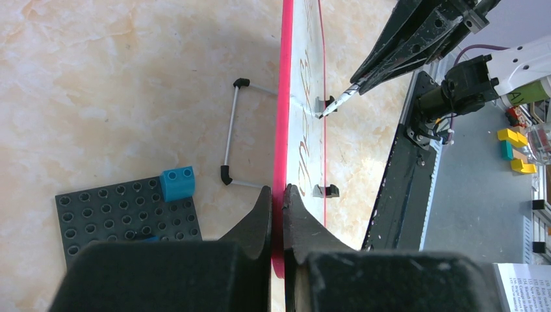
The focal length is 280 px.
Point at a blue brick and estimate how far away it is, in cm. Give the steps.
Pixel: (177, 184)
Edge pixels: (162, 187), (194, 180)
Apparent size = √((194 − 162)² + (187 − 180)²) = 33 px
Physical size ≈ 3.4 cm
Depth = focal length × physical size ÷ apparent size = 280 × 3.4 ÷ 33 = 28.8 cm
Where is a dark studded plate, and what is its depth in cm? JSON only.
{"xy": [124, 218], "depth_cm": 28.9}
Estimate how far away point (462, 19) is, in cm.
23.7
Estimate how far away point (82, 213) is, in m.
0.273
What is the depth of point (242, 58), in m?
0.426
